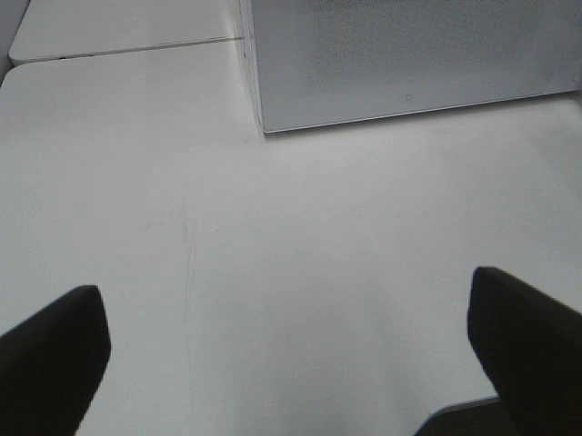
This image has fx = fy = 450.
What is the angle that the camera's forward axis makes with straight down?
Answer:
39 degrees.
